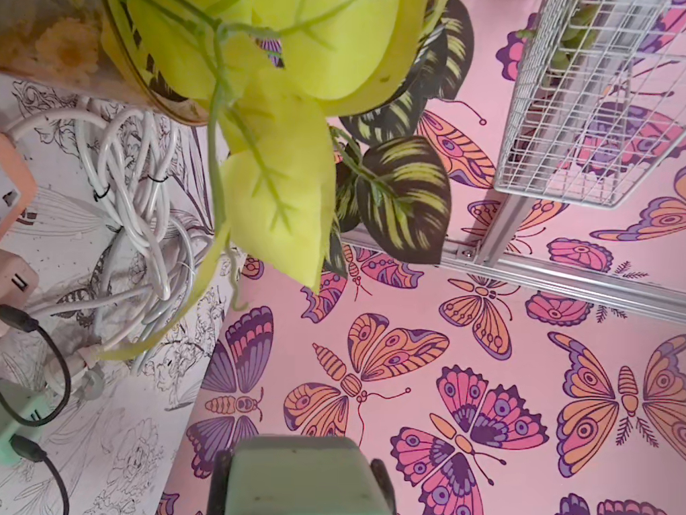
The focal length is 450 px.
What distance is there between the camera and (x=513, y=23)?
484 mm

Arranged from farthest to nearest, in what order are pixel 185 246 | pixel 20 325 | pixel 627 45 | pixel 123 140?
pixel 185 246
pixel 627 45
pixel 123 140
pixel 20 325

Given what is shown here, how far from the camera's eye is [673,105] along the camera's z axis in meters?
0.520

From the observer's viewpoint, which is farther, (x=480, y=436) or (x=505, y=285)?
(x=505, y=285)

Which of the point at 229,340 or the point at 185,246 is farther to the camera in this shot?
the point at 229,340

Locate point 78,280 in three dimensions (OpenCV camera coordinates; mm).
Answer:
(-241, 19, 380)

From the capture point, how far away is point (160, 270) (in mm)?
426

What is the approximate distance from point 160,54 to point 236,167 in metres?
0.074

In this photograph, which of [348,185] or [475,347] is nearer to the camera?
[348,185]

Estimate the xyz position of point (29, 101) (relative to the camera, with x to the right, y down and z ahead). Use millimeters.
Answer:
(-223, -104, 300)

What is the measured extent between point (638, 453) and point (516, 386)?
0.175 metres

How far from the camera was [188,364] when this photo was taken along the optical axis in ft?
2.120

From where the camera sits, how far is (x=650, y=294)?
30.52 inches

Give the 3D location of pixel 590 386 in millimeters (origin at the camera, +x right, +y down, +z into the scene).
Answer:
(369, 188, 744)

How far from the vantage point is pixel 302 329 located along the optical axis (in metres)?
0.795

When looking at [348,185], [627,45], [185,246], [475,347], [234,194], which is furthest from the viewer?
[475,347]

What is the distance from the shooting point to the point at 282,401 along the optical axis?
0.743 metres

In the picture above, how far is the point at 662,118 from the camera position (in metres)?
0.534

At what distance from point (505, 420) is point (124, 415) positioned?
55.8 centimetres

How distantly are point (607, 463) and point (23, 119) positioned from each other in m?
0.813

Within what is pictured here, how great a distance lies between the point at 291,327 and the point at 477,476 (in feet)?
1.193

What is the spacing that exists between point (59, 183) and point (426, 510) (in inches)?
24.92

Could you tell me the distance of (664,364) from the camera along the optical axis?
2.478ft
